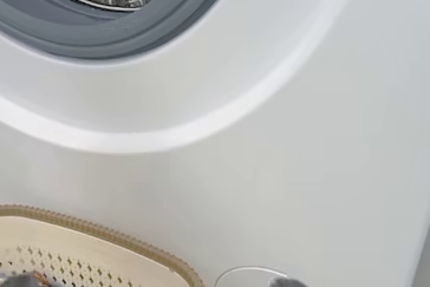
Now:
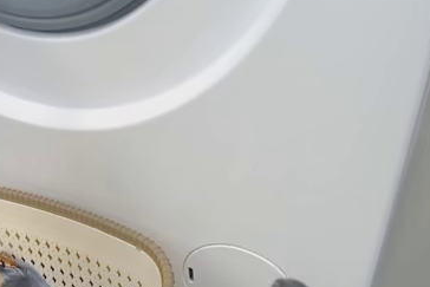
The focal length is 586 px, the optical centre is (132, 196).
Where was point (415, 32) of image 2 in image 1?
out of view
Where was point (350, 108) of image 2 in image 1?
[389, 133]
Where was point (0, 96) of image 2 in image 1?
[37, 119]
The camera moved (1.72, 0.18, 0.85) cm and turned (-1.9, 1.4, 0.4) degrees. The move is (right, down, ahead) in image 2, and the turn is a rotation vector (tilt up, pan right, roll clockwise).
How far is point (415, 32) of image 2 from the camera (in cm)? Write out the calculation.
Same point in image 1: out of view, so can't triangulate
Depth ~ 30.2 cm
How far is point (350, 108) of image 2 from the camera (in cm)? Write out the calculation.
Same point in image 1: (389, 133)
Lens distortion: small
Corrected for the turn = (389, 133) rotated by (1.9, -1.4, -0.4) degrees = (373, 112)
Disparity in x = 373 - 350 = 23 px
Pixels from centre = 373 - 132 = 241 px
Depth = (focal length * move right - pixels from centre * move ahead) / disparity = (586 * 1.72 - 241 * 0.85) / 23 = (1007.92 - 204.85) / 23 = 803.07 / 23 = 34.9 cm
